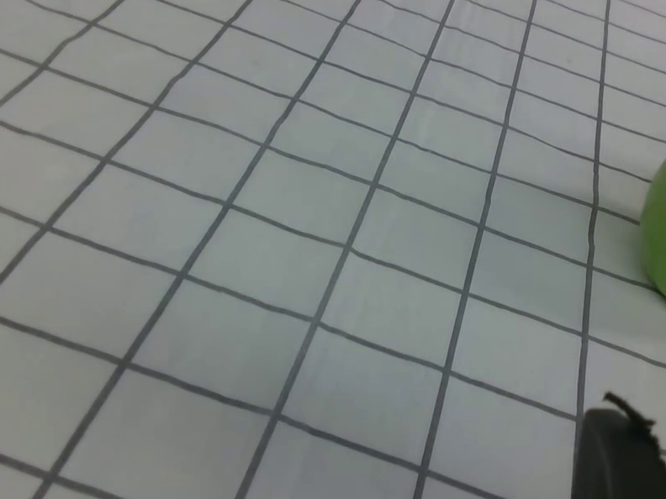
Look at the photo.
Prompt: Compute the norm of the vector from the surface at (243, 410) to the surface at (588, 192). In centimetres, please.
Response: around 20.2 centimetres

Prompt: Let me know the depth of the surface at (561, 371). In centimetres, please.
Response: around 26.9 centimetres

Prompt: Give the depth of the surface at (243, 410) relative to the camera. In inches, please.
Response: around 9.1 inches

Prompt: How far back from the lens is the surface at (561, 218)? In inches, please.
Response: around 13.1 inches

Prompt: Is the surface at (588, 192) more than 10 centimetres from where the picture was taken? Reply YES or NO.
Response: YES

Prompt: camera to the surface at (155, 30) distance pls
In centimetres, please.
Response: around 36.0 centimetres

